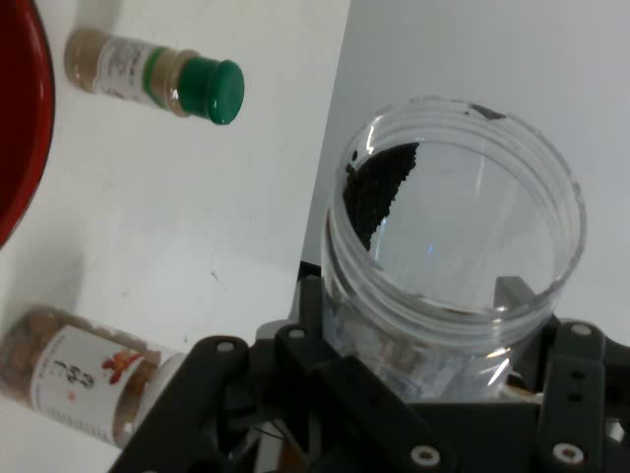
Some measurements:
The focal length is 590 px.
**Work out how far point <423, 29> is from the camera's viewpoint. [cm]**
roughly 89.5 centimetres

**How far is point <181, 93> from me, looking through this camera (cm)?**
roughly 33.8 centimetres

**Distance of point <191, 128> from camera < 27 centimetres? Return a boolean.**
false

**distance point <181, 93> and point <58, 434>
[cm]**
roughly 27.8 centimetres

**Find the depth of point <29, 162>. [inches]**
roughly 10.9 inches

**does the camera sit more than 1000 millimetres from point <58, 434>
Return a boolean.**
false

